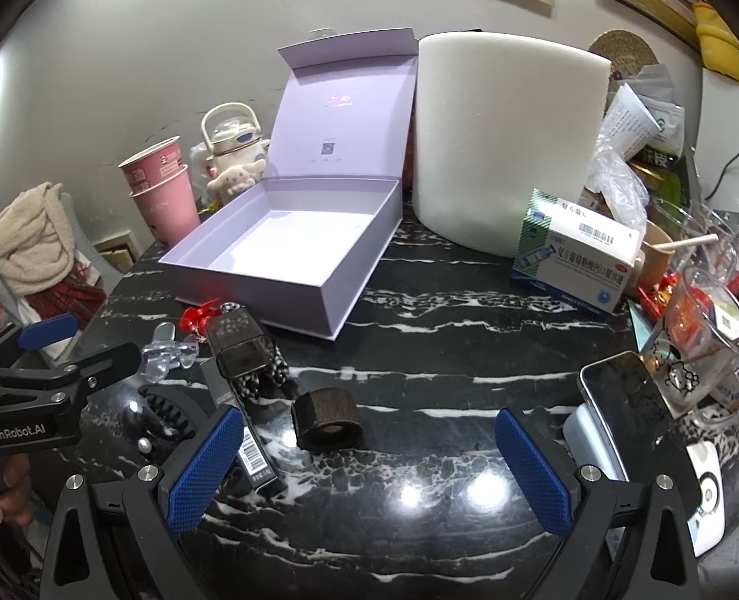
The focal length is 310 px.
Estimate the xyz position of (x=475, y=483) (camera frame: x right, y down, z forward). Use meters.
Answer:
(0.067, 0.114, 0.159)

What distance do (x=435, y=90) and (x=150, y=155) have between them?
0.329 m

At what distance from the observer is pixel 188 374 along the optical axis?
0.240 meters

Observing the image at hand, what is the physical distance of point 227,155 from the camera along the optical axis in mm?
395

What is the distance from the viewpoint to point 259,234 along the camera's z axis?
410mm

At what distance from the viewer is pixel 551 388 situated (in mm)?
202

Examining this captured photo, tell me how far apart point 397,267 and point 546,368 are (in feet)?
0.606

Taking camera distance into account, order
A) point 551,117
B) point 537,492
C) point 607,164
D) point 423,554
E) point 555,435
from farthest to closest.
point 607,164, point 551,117, point 555,435, point 423,554, point 537,492

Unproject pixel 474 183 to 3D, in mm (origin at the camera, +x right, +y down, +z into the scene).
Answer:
(113, -127, 300)

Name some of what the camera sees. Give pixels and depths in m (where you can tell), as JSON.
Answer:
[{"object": "barcoded black stick", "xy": [254, 455], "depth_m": 0.160}, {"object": "dark ring-shaped block", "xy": [329, 418]}]

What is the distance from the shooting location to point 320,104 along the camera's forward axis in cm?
39.8

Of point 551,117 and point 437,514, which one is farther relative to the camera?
point 551,117

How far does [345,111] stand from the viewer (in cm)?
38.6

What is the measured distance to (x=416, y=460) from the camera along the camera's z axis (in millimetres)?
176

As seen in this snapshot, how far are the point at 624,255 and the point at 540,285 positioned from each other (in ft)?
0.319

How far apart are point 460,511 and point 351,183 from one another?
1.266ft

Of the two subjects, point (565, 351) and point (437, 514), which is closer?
point (437, 514)

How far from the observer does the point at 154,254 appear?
1.420ft
